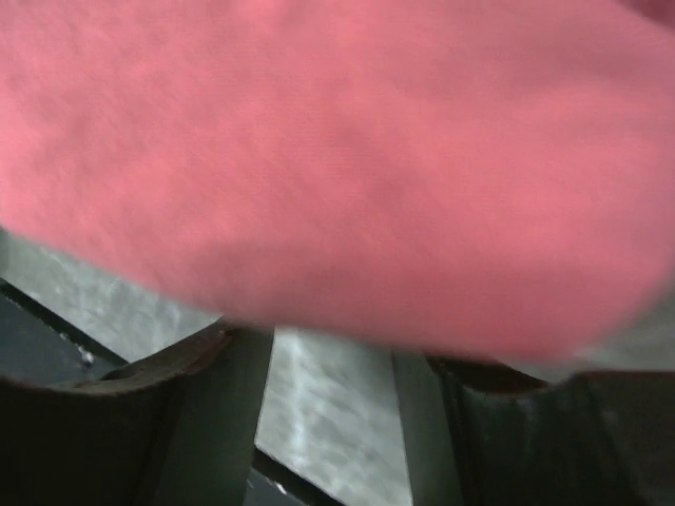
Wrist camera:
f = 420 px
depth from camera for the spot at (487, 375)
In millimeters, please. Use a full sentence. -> From where the picture was taken, the spot at (487, 375) is about 76 mm away.
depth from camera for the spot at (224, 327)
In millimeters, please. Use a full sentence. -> From where the picture was taken, the spot at (224, 327) is about 109 mm away.
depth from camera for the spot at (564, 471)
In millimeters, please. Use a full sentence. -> From where the picture was taken, the spot at (564, 471) is about 38 mm away.
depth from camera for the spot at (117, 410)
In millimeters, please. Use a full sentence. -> From where the picture was taken, the spot at (117, 410) is about 49 mm away.
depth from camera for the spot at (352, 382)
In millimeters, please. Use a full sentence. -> From where the picture was taken, the spot at (352, 382) is about 165 mm away.
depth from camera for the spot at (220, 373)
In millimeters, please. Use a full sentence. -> From where the picture was taken, the spot at (220, 373) is about 87 mm away.
